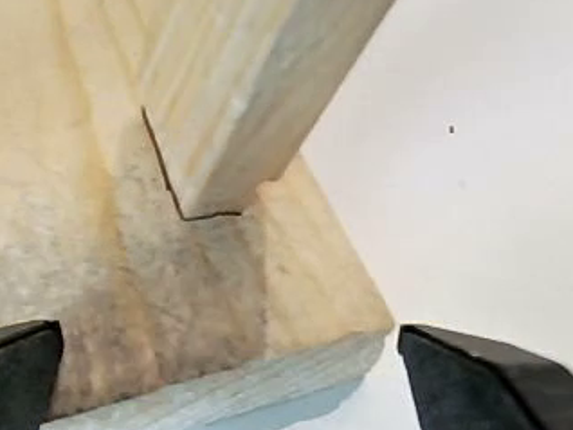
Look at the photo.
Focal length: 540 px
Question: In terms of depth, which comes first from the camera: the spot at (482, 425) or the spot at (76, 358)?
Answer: the spot at (482, 425)

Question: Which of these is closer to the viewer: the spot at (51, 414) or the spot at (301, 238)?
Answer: the spot at (51, 414)

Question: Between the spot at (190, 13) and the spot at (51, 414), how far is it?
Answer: 8.2 cm

